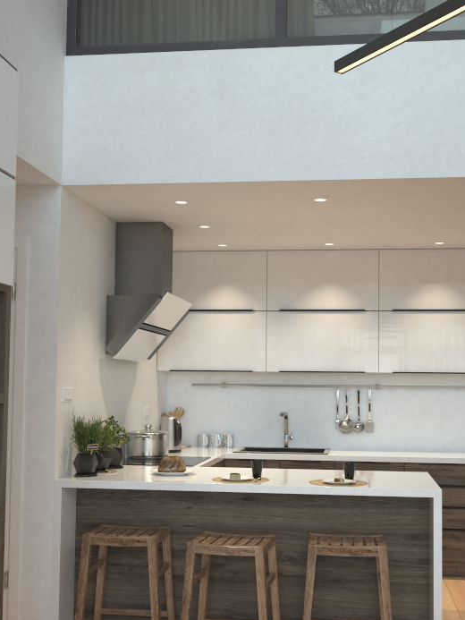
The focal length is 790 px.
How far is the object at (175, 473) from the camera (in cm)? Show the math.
Edge pixels: (150, 473), (195, 473)
Actual size ≈ 25.0 cm
Size in the image = 195 − 150 = 45 px
Distance from the camera = focal length × actual size ÷ size in the image = 790 × 25.0 ÷ 45 = 438.9 cm
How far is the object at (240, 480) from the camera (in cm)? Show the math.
Edge pixels: (212, 480), (268, 481)
Actual size ≈ 29.5 cm
Size in the image = √((268 − 212)² + (481 − 480)²) = 56 px
Distance from the camera = focal length × actual size ÷ size in the image = 790 × 29.5 ÷ 56 = 416.2 cm
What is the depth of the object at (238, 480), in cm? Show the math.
Edge pixels: (220, 479), (255, 479)
Actual size ≈ 18.3 cm
Size in the image = 255 − 220 = 35 px
Distance from the camera = focal length × actual size ÷ size in the image = 790 × 18.3 ÷ 35 = 413.1 cm
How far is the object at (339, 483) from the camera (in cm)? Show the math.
Edge pixels: (310, 482), (367, 482)
Actual size ≈ 29.9 cm
Size in the image = 367 − 310 = 57 px
Distance from the camera = focal length × actual size ÷ size in the image = 790 × 29.9 ÷ 57 = 414.4 cm
